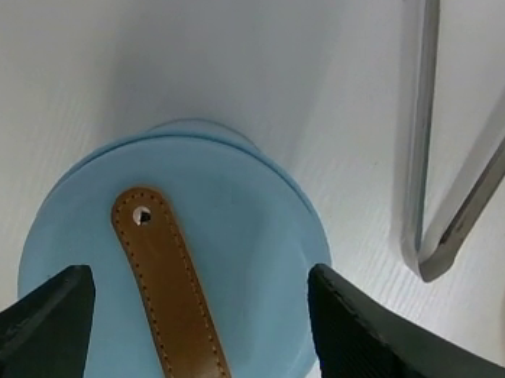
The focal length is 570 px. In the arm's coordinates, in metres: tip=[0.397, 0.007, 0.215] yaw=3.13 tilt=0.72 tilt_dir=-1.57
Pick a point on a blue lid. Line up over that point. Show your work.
Blue lid: pixel (251, 226)
Going straight down, the gripper lands at: (198, 248)
Offset right in the picture ~ 0.017 m
Offset up in the picture ~ 0.007 m
Picture right, in the arm's axes = (cos(yaw), sin(yaw)) = (cos(3.13), sin(3.13)) = (-1.000, 0.012)
Picture up, in the arm's axes = (-sin(yaw), cos(yaw)) = (-0.012, -1.000)
Move = offset right * picture right + offset up * picture up = 0.017 * (-1.000, 0.012) + 0.007 * (-0.012, -1.000) = (-0.017, -0.007) m
Target = tip + move = (0.397, 0.007) + (-0.017, -0.007) = (0.380, 0.000) m
Distance to move = sqrt((-0.017)**2 + (-0.007)**2) = 0.018 m
Already lined up (within 0.02 m)? 0.018 < 0.02, so yes
